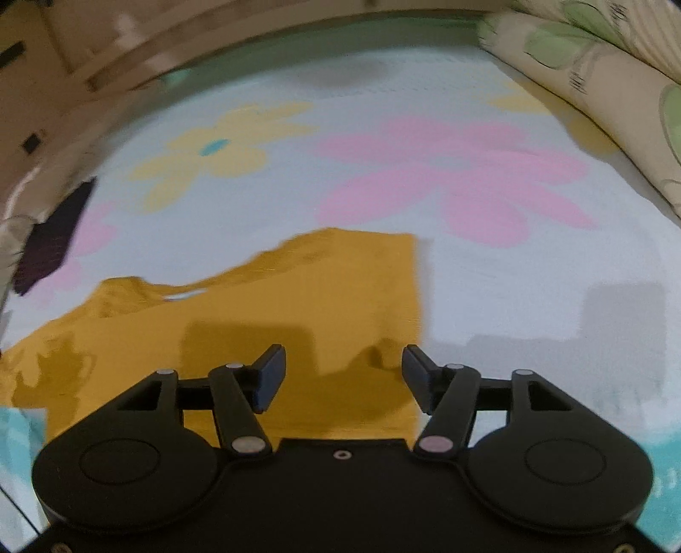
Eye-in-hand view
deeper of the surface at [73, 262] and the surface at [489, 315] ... The surface at [73, 262].
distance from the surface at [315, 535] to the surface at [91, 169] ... 880 mm.
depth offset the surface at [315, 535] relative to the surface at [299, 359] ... -180 mm.
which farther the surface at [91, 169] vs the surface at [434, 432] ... The surface at [91, 169].
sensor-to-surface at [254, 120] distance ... 463 mm.
